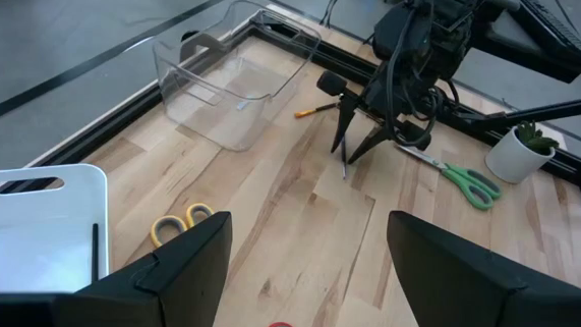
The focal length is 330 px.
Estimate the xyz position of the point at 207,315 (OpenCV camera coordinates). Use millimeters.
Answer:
(-21, 38, 81)

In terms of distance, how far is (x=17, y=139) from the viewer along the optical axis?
140.1 cm

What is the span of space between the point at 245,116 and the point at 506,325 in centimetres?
39.0

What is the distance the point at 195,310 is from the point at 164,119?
1.496ft

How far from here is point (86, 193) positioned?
1.074 feet

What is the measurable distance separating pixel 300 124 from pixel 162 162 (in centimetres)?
23.4

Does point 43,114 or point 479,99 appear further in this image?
point 43,114

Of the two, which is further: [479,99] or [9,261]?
[479,99]

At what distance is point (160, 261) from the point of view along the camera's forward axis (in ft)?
0.225

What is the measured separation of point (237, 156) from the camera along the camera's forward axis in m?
0.476

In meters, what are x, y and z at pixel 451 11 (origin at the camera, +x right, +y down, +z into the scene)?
(0.208, -0.197, 0.431)

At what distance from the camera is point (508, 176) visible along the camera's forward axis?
592 millimetres

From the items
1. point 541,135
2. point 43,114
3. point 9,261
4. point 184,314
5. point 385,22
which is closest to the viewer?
point 184,314

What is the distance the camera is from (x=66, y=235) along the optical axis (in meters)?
0.338

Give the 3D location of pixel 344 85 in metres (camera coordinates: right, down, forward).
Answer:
(0.077, -0.113, 0.479)

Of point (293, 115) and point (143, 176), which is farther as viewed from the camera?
point (293, 115)

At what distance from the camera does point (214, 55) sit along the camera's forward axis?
60.2cm

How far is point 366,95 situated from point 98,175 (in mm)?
348

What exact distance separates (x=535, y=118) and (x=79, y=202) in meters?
0.716

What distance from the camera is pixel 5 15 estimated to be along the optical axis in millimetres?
1906

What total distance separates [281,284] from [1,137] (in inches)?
64.28

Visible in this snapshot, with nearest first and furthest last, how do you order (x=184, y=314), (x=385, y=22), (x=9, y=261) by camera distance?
(x=184, y=314) → (x=9, y=261) → (x=385, y=22)

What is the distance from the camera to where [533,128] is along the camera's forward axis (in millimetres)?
565
